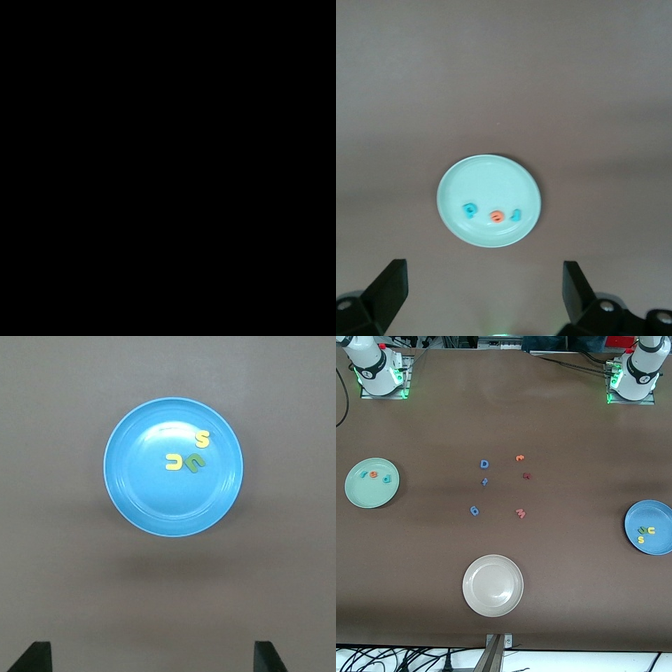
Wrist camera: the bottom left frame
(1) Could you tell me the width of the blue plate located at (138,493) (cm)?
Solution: Approximately 19.7 centimeters.
